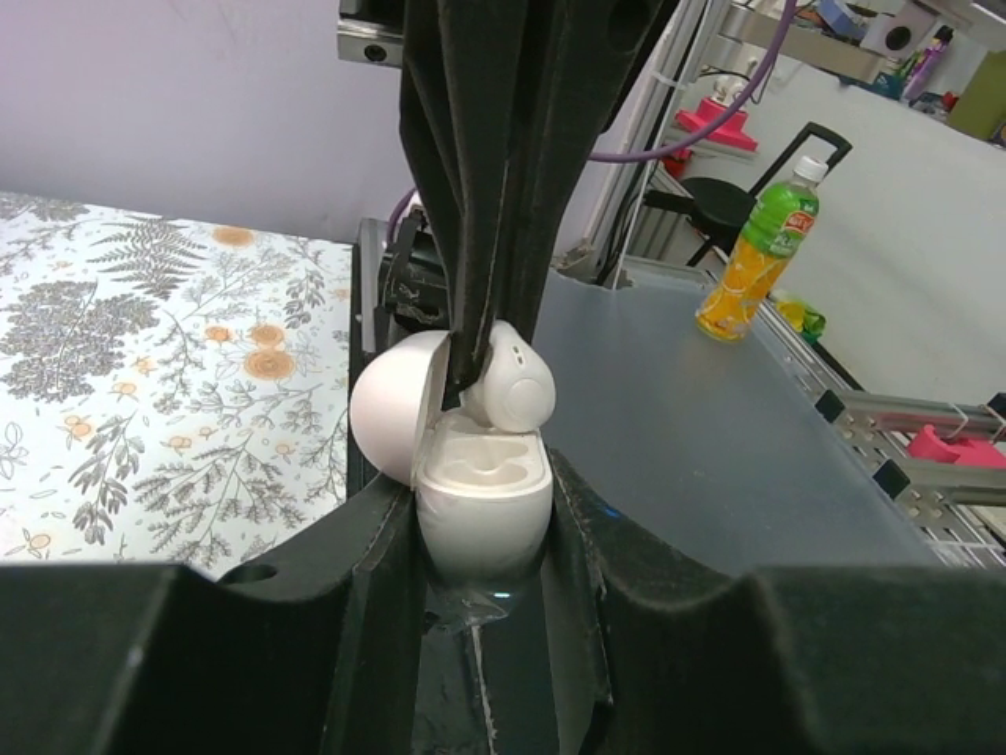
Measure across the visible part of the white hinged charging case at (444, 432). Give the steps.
Actual size ≈ 4.5 cm
Opposite edges: (392, 349), (526, 563)
Size in the image = √((526 - 392)² + (563 - 349)²) = 252 px
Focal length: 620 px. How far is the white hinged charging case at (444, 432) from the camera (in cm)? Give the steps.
Depth = focal length × actual size / size in the image = 620 × 4.5 / 252 = 11.1 cm
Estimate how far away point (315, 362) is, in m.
0.52
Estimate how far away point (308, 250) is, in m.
0.66
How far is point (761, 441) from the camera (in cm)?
60.8
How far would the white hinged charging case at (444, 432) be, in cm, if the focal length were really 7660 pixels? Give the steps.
Depth = focal length × actual size / size in the image = 7660 × 4.5 / 252 = 136.8 cm
